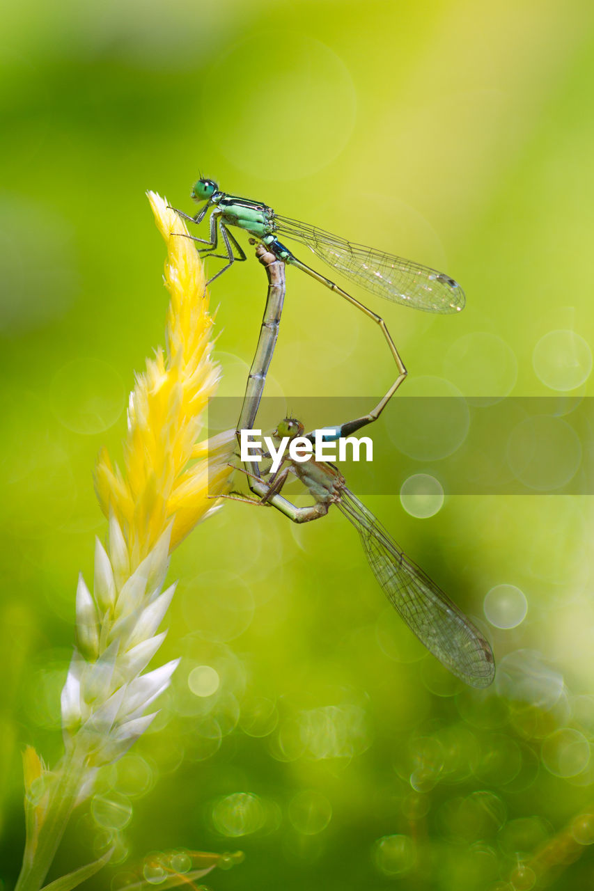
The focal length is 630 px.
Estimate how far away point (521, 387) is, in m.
0.058
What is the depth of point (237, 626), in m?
0.046
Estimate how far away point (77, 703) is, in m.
0.024
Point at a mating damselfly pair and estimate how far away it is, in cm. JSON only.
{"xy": [317, 474], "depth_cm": 4.8}
